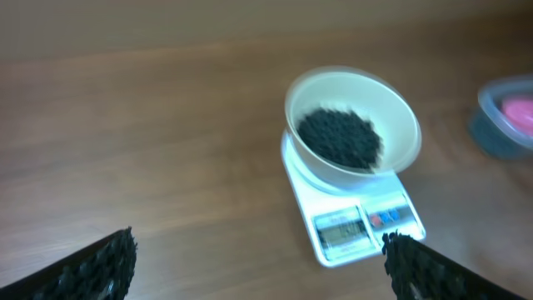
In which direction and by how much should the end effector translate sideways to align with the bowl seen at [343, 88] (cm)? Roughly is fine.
Right: 11 cm
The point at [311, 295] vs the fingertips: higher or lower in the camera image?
Lower
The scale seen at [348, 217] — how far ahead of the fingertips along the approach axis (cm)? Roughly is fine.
21 cm
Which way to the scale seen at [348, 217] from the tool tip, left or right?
Right
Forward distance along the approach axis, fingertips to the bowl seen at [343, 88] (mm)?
330 mm
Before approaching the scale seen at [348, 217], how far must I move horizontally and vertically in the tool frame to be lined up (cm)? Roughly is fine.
Right: 11 cm; down: 16 cm
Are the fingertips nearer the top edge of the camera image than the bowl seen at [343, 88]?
No
